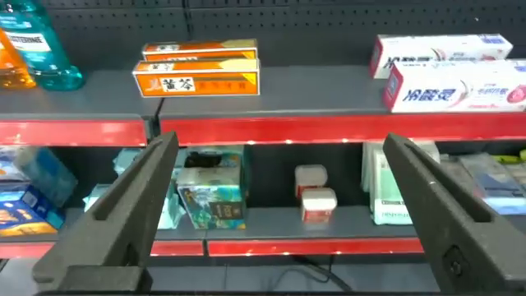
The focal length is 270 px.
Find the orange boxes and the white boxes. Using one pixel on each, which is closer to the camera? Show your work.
Orange boxes: at (197, 70), depth ≈ 39.5 cm
White boxes: at (452, 74), depth ≈ 34.5 cm
Comparison: 34.5 < 39.5
Closer to the camera: white boxes
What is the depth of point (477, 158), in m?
0.80
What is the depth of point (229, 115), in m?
0.39
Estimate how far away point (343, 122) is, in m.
0.39
